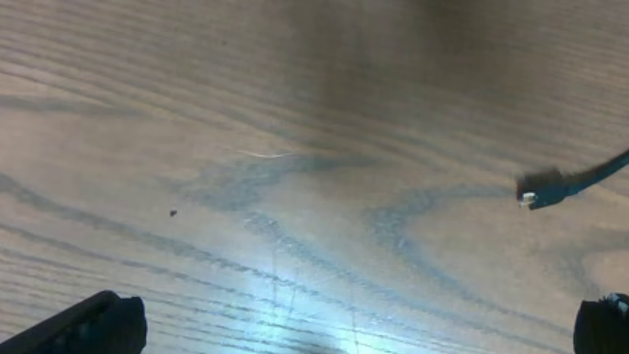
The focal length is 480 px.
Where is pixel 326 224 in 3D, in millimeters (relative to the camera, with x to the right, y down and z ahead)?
(8, 27, 280)

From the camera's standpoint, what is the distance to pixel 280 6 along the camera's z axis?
0.936 ft

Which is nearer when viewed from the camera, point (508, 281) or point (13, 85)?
point (508, 281)

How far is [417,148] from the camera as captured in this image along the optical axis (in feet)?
0.908

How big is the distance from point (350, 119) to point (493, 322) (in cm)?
14.5

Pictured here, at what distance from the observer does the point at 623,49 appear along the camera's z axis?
0.268 metres

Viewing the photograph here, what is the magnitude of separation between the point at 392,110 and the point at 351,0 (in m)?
0.071

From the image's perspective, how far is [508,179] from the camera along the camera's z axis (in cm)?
27.2

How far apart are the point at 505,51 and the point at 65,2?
0.875ft

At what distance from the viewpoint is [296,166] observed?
28.2cm

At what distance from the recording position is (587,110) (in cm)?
26.9

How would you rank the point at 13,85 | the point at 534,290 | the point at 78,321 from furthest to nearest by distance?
the point at 13,85
the point at 534,290
the point at 78,321

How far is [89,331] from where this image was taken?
0.085 metres

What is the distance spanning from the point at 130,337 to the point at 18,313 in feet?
0.782

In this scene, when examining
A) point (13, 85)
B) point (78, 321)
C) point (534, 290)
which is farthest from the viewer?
point (13, 85)

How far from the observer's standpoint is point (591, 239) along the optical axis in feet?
0.876

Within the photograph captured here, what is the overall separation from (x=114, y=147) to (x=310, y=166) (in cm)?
11.5

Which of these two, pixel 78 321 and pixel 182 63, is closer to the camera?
pixel 78 321

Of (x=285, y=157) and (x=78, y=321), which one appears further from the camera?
(x=285, y=157)

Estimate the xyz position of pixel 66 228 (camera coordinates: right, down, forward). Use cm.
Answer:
(-14.2, 3.0, 29.2)

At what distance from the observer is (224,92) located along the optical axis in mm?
286

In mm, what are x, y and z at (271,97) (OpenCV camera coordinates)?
(-25, -47, 284)

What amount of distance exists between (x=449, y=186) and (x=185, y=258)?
0.523 feet
